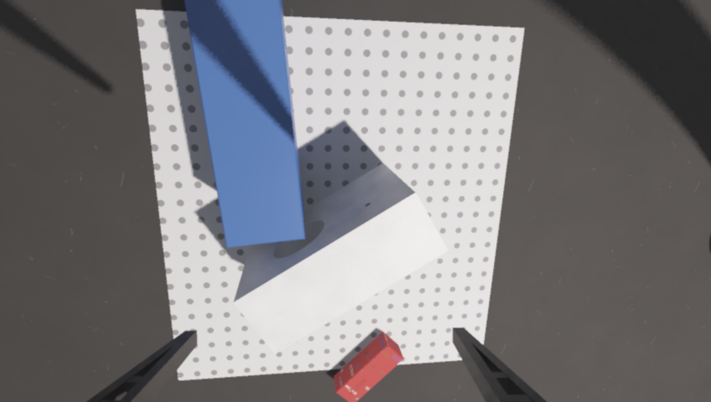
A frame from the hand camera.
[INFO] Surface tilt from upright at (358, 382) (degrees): 90°
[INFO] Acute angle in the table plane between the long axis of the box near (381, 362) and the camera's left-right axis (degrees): 44°
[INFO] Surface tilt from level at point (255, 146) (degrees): 0°
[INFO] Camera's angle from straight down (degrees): 18°
